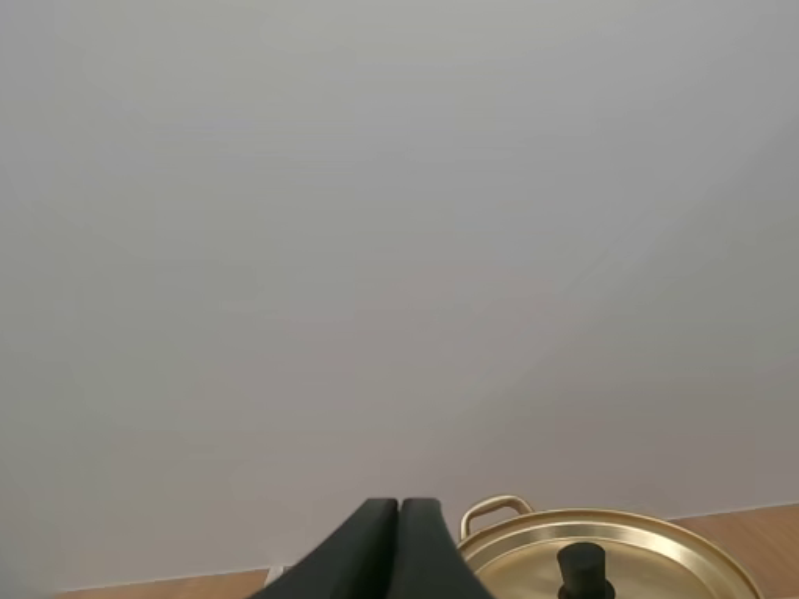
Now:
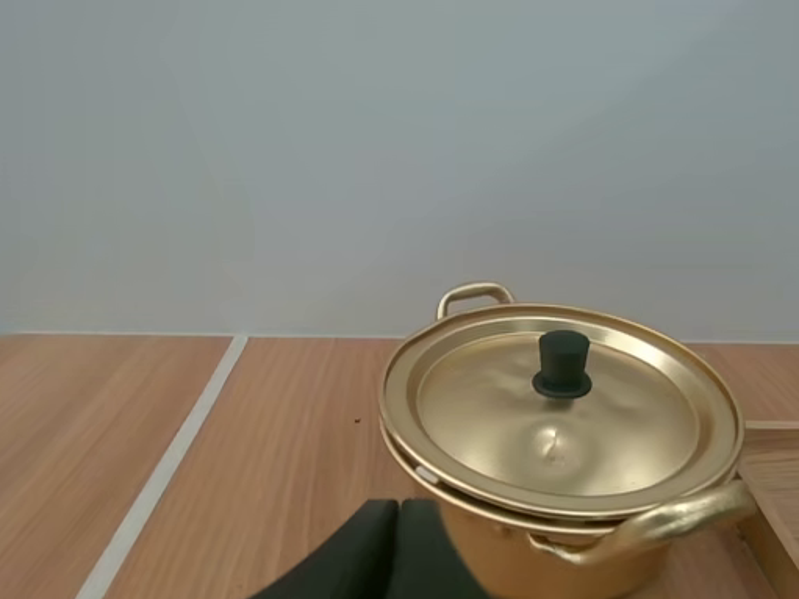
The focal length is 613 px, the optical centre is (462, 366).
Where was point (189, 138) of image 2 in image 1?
[224, 394]
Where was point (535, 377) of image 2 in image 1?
[560, 592]
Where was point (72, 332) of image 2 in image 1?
[117, 582]
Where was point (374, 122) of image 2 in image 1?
[385, 359]
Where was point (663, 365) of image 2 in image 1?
[685, 559]
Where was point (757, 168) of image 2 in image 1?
[735, 347]
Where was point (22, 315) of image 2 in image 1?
[71, 572]
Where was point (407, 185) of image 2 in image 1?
[420, 408]
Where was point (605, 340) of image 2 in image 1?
[625, 538]
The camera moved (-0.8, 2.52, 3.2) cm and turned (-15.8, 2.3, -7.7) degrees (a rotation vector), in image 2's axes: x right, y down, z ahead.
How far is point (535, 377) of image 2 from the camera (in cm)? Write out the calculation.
In image 1: (560, 592)
Lens distortion: small
With the camera's turn undone = (560, 592) rotated by (15.8, -2.3, 7.7) degrees = (512, 422)
Shift in y = 422 − 377 = 45 px
Pixels from centre = 422 − 366 = 56 px
Depth = (focal length × move down − pixels from centre × move ahead) / shift = (613 × 2.52 − 56 × 3.2) / 45 = (1544.76 − 179.2) / 45 = 1365.56 / 45 = 30.3 cm
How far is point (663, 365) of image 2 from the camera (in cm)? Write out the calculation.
In image 1: (685, 559)
Lens distortion: small
With the camera's turn undone = (685, 559) rotated by (15.8, -2.3, 7.7) degrees = (632, 407)
Shift in y = 407 − 365 = 42 px
Pixels from centre = 407 − 366 = 41 px
Depth = (focal length × move down − pixels from centre × move ahead) / shift = (613 × 2.52 − 41 × 3.2) / 42 = (1544.76 − 131.2) / 42 = 1413.56 / 42 = 33.7 cm
